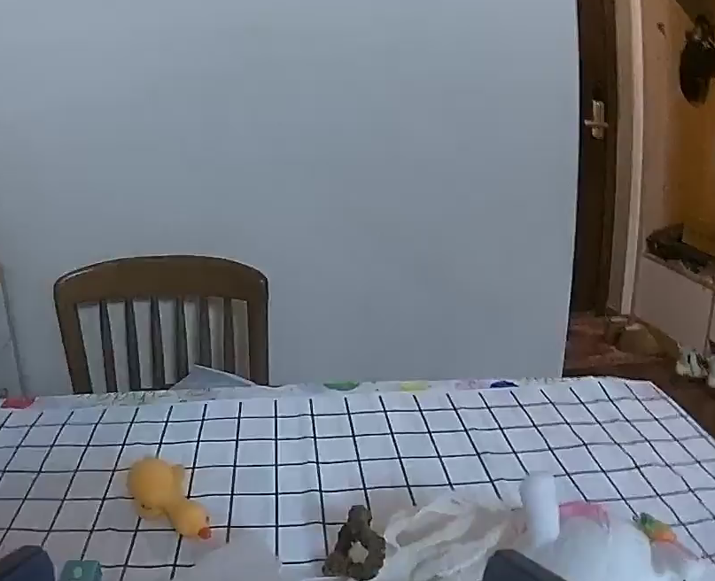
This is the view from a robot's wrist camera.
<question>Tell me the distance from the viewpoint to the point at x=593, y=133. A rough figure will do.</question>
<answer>3.1 m</answer>
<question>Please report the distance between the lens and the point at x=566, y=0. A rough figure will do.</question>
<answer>1.4 m</answer>
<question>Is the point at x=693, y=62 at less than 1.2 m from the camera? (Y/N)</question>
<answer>N</answer>
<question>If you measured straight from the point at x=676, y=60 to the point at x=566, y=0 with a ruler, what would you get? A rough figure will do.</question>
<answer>2.0 m</answer>
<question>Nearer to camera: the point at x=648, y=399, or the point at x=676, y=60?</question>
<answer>the point at x=648, y=399</answer>
